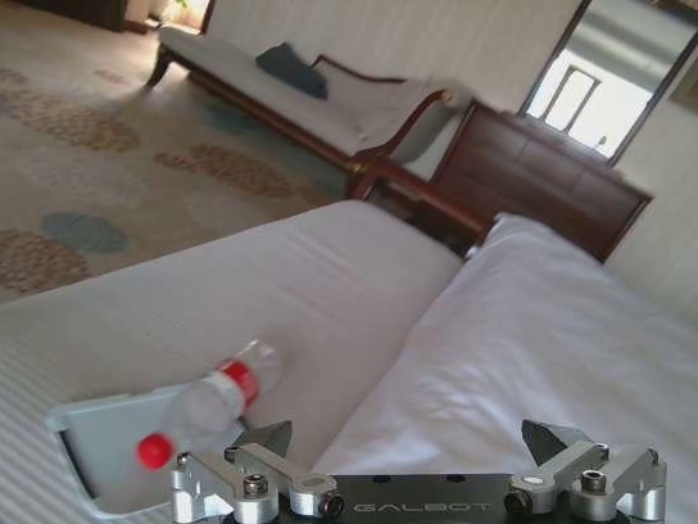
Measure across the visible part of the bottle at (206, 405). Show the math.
Real span: about 6.4 cm
Endpoints: (187, 385), (229, 428)
Span in pixels = sqrt((229 - 187)^2 + (428 - 385)^2) = 60 px
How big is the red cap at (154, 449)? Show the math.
Real span: about 3.0 cm
Endpoints: (143, 439), (166, 461)
Span in pixels = sqrt((166 - 143)^2 + (461 - 439)^2) = 32 px
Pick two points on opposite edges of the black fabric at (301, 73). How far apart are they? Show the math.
Real span: about 44.6 cm
Endpoints: (266, 51), (326, 88)
Span in pixels = sqrt((326 - 266)^2 + (88 - 51)^2) = 70 px
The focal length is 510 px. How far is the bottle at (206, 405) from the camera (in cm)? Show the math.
Distance from the camera = focal length * real span / span in pixels = 510 * 6.4 / 60 = 54.4 cm
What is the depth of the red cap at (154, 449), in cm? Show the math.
Distance from the camera = focal length * real span / span in pixels = 510 * 3.0 / 32 = 47.8 cm
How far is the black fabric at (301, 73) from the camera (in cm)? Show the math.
Distance from the camera = focal length * real span / span in pixels = 510 * 44.6 / 70 = 324.9 cm
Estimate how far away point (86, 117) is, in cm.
231.0
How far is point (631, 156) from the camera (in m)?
3.156
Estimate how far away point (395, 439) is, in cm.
48.5
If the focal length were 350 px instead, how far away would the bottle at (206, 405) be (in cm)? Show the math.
Distance from the camera = focal length * real span / span in pixels = 350 * 6.4 / 60 = 37.3 cm
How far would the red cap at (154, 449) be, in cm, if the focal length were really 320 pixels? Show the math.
Distance from the camera = focal length * real span / span in pixels = 320 * 3.0 / 32 = 30.0 cm
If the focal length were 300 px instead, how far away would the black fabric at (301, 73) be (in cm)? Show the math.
Distance from the camera = focal length * real span / span in pixels = 300 * 44.6 / 70 = 191.1 cm
